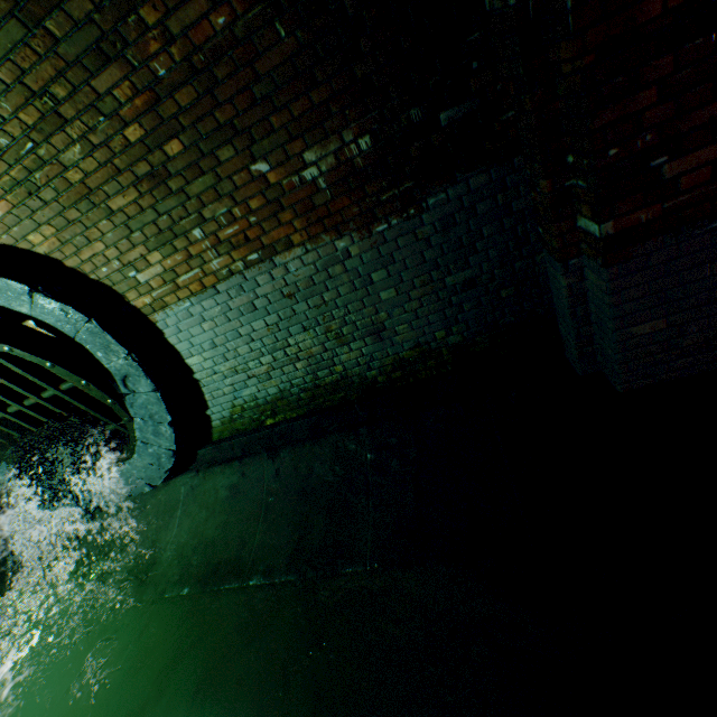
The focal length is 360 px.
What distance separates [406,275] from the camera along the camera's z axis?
9.87 feet

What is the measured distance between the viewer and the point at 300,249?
9.73ft

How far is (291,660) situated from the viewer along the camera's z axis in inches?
106

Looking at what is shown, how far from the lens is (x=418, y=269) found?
2.97m

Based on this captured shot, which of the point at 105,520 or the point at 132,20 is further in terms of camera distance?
the point at 105,520

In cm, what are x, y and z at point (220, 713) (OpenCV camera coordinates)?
(-101, 258, 261)

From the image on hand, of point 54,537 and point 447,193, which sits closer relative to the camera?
point 447,193

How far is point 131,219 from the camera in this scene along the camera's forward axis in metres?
2.90

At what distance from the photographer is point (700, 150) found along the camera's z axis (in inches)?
70.6

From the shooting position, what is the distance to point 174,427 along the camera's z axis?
3934mm

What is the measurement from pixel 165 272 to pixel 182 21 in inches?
70.4

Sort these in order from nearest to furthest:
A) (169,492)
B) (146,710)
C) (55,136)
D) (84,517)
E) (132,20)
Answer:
(132,20), (55,136), (146,710), (169,492), (84,517)

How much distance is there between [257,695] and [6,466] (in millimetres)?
4504

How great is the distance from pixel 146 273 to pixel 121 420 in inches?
76.0

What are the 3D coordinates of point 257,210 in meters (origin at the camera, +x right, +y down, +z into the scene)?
(-0.79, -1.16, 2.80)

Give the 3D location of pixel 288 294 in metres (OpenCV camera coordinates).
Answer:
(-0.63, -0.58, 3.21)

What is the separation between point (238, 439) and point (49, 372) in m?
1.97

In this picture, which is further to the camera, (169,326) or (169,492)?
(169,492)

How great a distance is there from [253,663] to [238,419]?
2242mm

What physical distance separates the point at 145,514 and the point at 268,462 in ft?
6.29

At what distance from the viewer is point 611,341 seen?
243 centimetres

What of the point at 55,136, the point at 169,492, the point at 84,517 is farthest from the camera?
the point at 84,517

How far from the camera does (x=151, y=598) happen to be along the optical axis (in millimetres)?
3619
